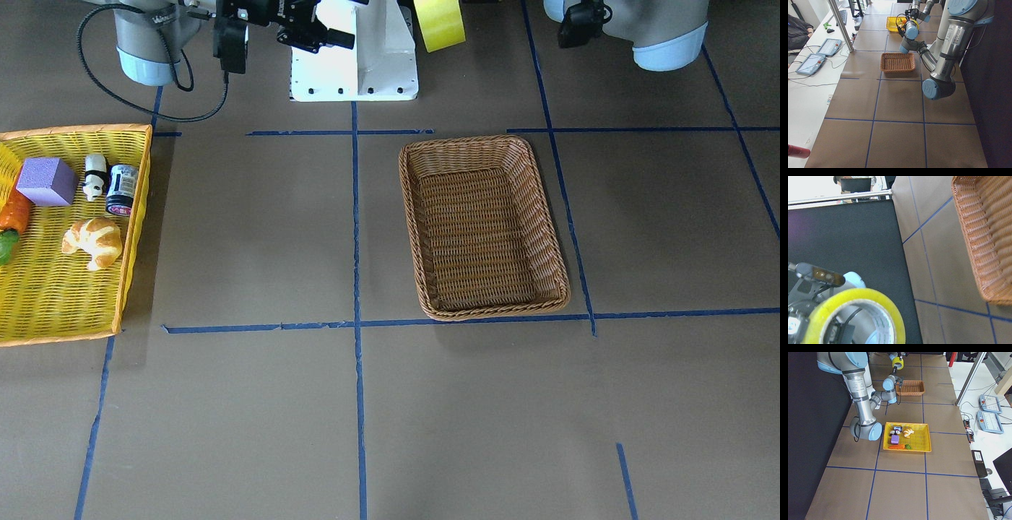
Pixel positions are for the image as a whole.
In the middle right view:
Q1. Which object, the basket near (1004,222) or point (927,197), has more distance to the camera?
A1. point (927,197)

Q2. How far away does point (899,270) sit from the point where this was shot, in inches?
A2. 54.9 in

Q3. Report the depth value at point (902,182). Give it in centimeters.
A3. 114.8 cm

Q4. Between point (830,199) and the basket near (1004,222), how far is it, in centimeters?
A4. 115.5 cm

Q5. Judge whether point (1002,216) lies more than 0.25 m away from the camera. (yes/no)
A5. yes

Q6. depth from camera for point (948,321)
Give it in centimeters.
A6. 88.3 cm

